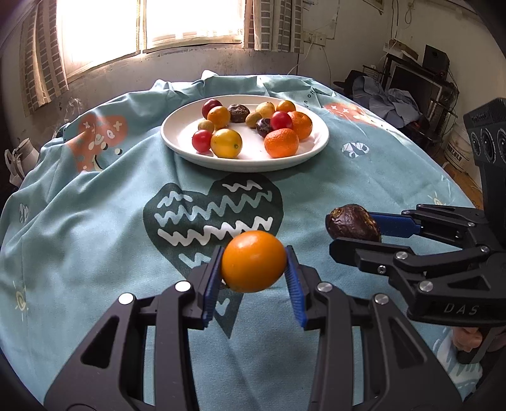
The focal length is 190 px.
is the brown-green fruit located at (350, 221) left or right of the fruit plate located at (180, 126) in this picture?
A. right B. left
A.
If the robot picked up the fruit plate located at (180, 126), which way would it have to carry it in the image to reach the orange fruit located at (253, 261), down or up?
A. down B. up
A.
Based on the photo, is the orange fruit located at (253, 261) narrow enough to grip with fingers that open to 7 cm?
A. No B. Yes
B.
